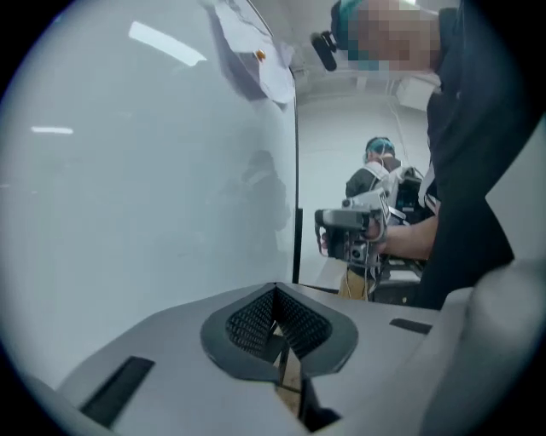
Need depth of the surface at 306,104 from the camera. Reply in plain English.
Its depth is about 66.6 inches.
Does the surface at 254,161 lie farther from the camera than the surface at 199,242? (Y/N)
Y.
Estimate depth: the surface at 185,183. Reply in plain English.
Around 3.4 inches.
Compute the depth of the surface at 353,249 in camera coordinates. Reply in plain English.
It's roughly 8.1 inches from the lens.
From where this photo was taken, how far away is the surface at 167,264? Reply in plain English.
The camera is 3.0 inches from the surface at 167,264.
